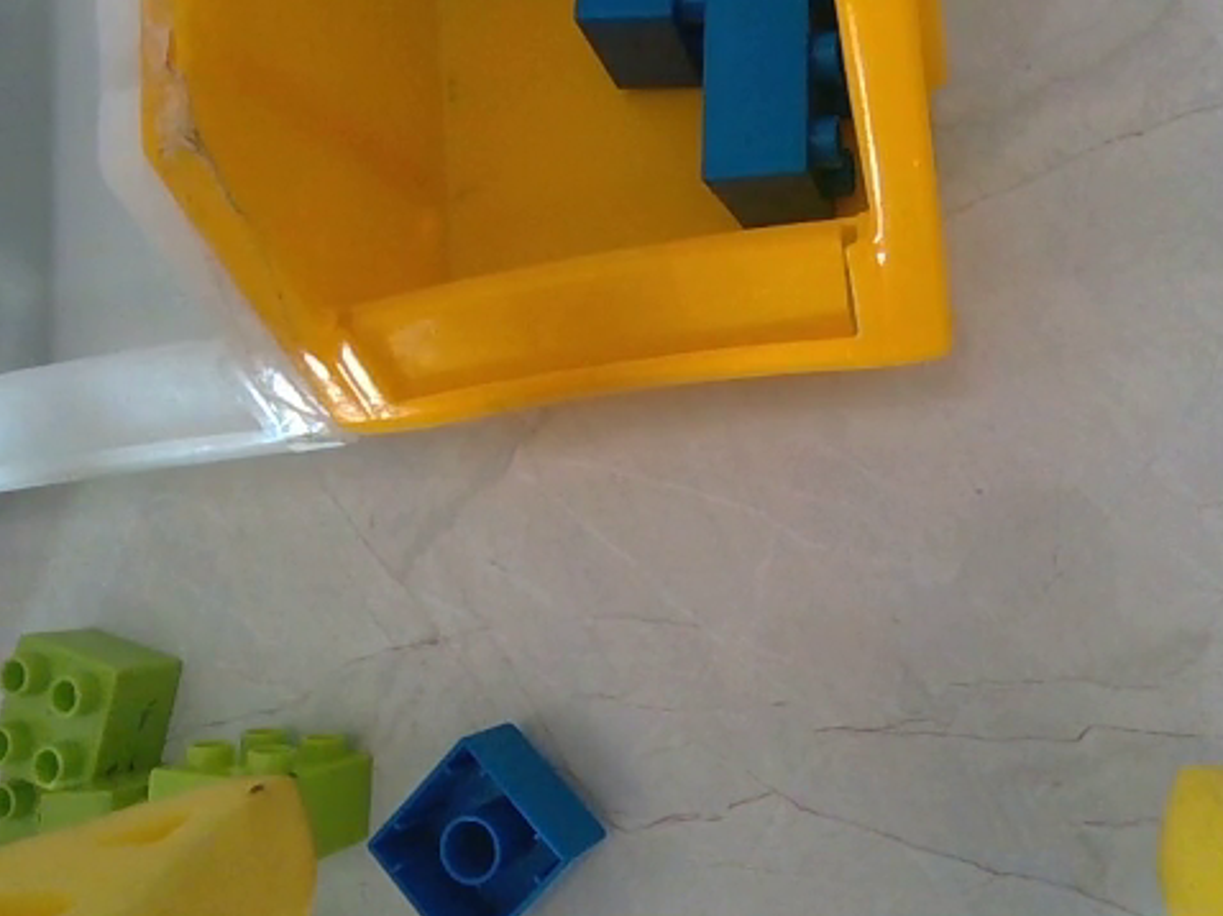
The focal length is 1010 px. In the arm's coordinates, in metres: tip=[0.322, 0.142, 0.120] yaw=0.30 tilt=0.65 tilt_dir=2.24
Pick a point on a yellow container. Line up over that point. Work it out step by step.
Yellow container: pixel (651, 328)
Going straight down, the gripper lands at: (879, 702)
Offset right in the picture ≈ -0.032 m
Offset up in the picture ≈ 0.068 m
Picture right, in the arm's axes = (cos(yaw), sin(yaw)) = (cos(0.30), sin(0.30)) = (0.955, 0.296)
Picture up, in the arm's axes = (-sin(yaw), cos(yaw)) = (-0.296, 0.955)
Move = offset right · picture right + offset up · picture up = -0.032 · (0.955, 0.296) + 0.068 · (-0.296, 0.955) = (-0.051, 0.055) m
New position = tip + move = (0.322, 0.142) + (-0.051, 0.055) = (0.271, 0.197) m
Distance to move = √((-0.051)² + 0.055²) = 0.075 m
Already lined up (within 0.02 m)? 0.075 ≥ 0.02, so no
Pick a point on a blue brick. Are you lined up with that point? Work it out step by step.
Blue brick: pixel (482, 840)
Going straight down, the gripper lands at: (879, 702)
Offset right in the picture ≈ -0.078 m
Offset up in the picture ≈ -0.027 m
Picture right, in the arm's axes = (cos(yaw), sin(yaw)) = (cos(0.30), sin(0.30)) = (0.955, 0.296)
Picture up, in the arm's axes = (-sin(yaw), cos(yaw)) = (-0.296, 0.955)
Move = offset right · picture right + offset up · picture up = -0.078 · (0.955, 0.296) + (-0.027) · (-0.296, 0.955) = (-0.066, -0.049) m
New position = tip + move = (0.322, 0.142) + (-0.066, -0.049) = (0.256, 0.093) m
Distance to move = √((-0.066)² + (-0.049)²) = 0.082 m
Lined up (within 0.02 m)? 0.082 ≥ 0.02, so no
